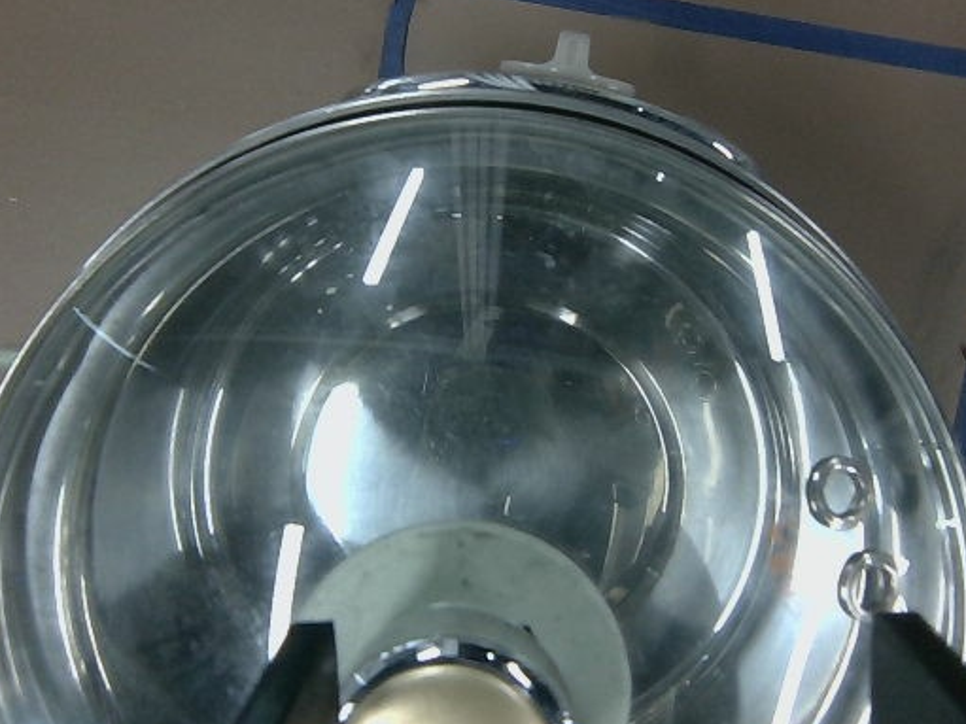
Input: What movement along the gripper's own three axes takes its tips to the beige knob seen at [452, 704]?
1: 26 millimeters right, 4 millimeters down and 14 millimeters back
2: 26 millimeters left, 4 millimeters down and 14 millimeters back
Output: 2
